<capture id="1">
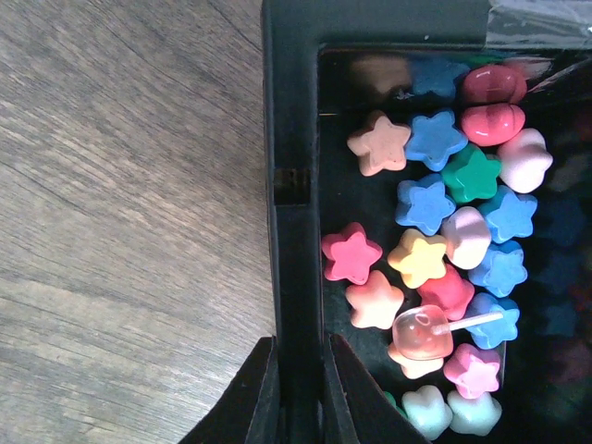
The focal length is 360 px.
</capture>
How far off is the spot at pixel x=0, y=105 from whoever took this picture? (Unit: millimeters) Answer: Roughly 130 mm.
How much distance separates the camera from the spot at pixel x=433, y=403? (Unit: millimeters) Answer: 154 mm.
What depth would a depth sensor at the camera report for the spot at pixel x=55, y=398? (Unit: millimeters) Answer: It's roughly 149 mm from the lens.
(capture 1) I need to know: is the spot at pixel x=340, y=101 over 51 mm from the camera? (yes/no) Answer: yes
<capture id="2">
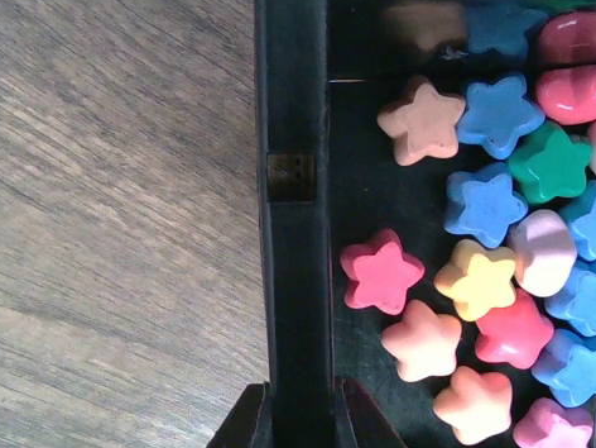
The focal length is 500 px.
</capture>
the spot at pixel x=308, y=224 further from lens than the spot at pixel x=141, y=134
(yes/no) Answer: no
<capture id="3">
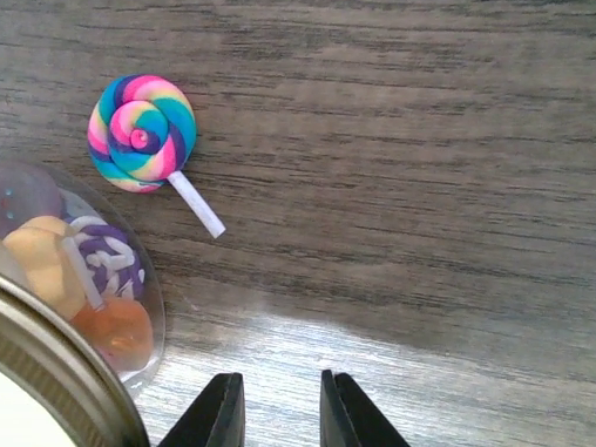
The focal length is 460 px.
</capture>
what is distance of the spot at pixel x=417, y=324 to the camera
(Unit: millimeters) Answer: Looks like 109 mm.
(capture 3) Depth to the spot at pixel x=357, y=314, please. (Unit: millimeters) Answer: Estimated at 111 mm.
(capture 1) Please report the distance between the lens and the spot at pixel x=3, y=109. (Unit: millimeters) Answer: Around 131 mm.
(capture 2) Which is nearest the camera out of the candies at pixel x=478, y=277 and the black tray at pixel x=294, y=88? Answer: The black tray sits closer.
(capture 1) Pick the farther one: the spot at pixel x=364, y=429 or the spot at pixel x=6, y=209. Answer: The spot at pixel x=6, y=209, it's more distant.
